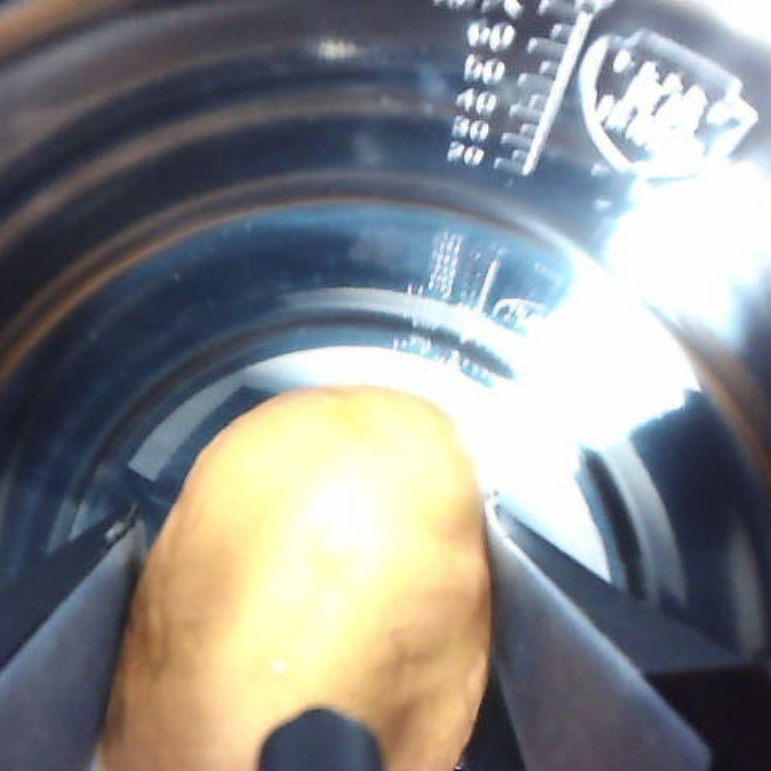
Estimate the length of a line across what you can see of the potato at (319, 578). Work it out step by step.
True span: about 5.6 cm
Edges: (140, 578), (490, 578)
Apparent span = 490 - 140 = 350 px
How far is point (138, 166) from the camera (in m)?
0.140
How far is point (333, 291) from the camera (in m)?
0.175
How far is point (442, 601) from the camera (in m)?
0.105
